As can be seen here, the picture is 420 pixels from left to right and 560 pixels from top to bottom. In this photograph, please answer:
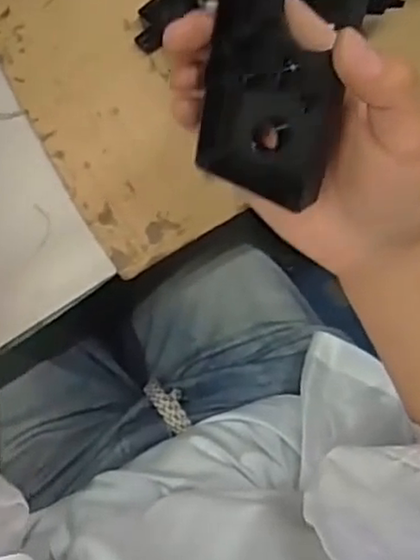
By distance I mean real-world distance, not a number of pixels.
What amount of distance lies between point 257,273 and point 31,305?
9.29 inches

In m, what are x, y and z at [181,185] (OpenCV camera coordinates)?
(-0.019, -0.063, 0.437)

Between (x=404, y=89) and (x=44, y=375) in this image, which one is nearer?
(x=404, y=89)

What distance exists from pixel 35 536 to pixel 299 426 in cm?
20.5

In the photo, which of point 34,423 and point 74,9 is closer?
point 74,9

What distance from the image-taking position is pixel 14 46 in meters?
0.446

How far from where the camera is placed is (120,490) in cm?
48.5

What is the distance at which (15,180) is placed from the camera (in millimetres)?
435

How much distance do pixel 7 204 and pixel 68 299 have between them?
0.077 m

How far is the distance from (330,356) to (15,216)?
261mm

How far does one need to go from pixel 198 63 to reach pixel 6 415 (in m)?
0.342

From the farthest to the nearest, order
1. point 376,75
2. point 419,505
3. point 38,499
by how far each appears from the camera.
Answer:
point 38,499
point 419,505
point 376,75

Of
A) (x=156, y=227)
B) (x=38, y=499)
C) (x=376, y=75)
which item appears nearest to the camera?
(x=376, y=75)

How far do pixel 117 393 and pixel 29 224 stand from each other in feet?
0.680

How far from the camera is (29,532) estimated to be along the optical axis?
0.483 meters

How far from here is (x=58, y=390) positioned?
0.543 metres

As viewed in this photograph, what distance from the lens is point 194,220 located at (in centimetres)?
43.7

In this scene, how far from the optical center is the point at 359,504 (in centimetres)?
28.8

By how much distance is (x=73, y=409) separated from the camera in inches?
21.52

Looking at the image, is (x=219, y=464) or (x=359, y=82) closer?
(x=359, y=82)

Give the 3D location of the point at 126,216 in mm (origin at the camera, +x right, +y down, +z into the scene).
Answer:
(-55, -42, 435)

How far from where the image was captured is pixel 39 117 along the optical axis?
44.0 cm

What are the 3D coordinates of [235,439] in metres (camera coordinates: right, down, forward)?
(0.018, 0.116, 0.492)
